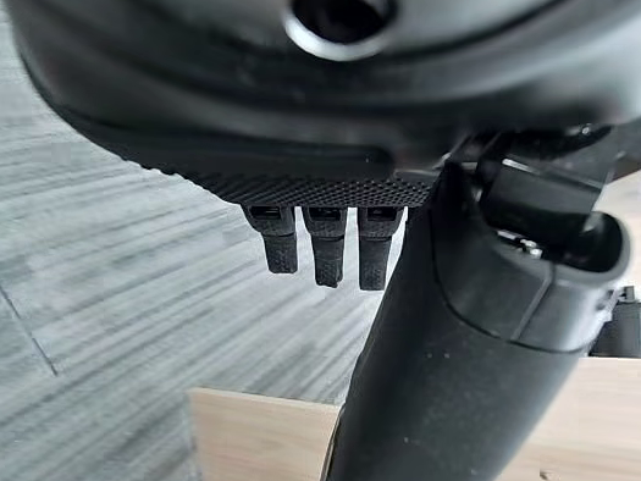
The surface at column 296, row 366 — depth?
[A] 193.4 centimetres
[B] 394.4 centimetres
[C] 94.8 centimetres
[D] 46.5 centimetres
C

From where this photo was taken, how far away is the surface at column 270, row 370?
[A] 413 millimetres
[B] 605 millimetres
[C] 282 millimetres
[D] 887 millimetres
D

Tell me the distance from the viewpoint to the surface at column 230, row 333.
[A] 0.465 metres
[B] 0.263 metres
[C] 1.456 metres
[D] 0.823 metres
D

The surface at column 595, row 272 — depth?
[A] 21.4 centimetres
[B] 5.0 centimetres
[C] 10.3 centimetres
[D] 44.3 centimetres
B

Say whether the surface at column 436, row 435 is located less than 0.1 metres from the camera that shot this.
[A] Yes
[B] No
A

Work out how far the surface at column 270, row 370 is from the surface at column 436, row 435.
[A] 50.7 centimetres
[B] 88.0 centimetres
B

